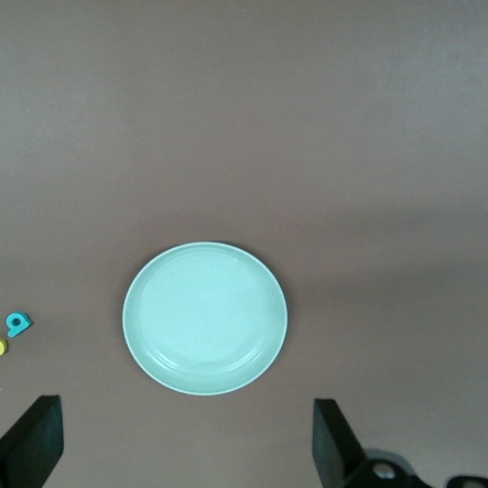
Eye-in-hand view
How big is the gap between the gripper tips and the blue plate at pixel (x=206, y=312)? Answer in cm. It's 36.8 centimeters.
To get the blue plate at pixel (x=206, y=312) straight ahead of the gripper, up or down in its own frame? You'd move down.
